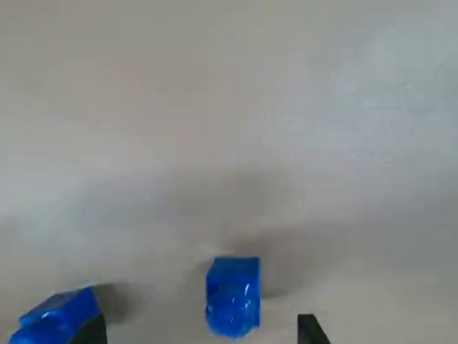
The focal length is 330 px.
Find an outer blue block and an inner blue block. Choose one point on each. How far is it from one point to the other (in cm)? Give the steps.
Outer blue block: at (233, 295), depth ≈ 17.9 cm
Inner blue block: at (54, 324), depth ≈ 20.0 cm
Offset across the image ≈ 11.3 cm
Depth offset = 20.0 − 17.9 = 2.1 cm
Total distance = √(offset across the image² + depth offset²) = √(11.3² + 2.1²) = 11.5 cm
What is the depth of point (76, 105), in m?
0.23
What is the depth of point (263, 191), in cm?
21.8
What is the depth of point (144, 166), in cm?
22.6
